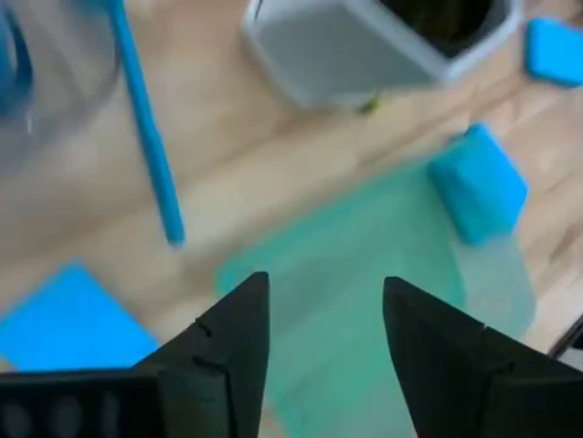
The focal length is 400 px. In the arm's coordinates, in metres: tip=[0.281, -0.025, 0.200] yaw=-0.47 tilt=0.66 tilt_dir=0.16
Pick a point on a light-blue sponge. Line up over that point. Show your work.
Light-blue sponge: at (481, 184)
Going straight down, the gripper lands at: (164, 255)
Error right in the image ≈ 0.284 m
Error up in the image ≈ 0.060 m
Image right, in the arm's axes = (cos(yaw), sin(yaw)) = (cos(-0.47), sin(-0.47)) = (0.892, -0.453)
Image up, in the arm's axes = (-sin(yaw), cos(yaw)) = (0.453, 0.892)
Move = error right × image right + error up × image up = 0.284 × (0.892, -0.453) + 0.060 × (0.453, 0.892) = (0.281, -0.075) m
New position = tip + move = (0.281, -0.025) + (0.281, -0.075) = (0.562, -0.100) m
Distance to move = √(0.281² + (-0.075)²) = 0.291 m
Lined up before moving (within 0.02 m)? 0.291 ≥ 0.02, so no
